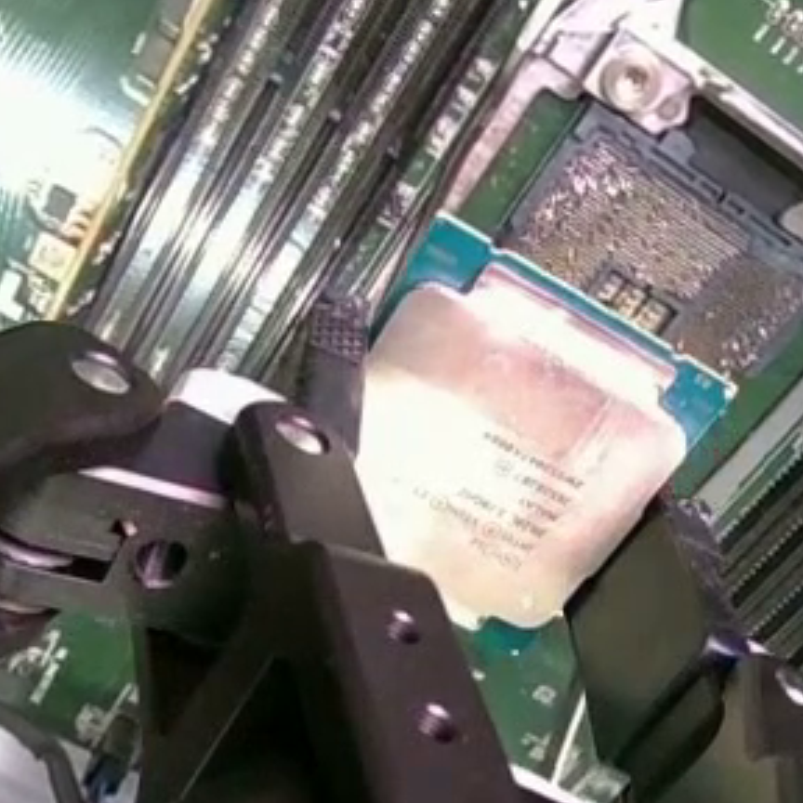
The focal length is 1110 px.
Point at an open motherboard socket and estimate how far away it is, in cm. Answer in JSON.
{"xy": [673, 221], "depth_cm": 17.5}
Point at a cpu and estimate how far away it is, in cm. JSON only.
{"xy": [525, 467], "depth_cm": 14.5}
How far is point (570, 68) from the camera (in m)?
0.16
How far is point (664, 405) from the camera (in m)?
0.15
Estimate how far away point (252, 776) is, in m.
0.08
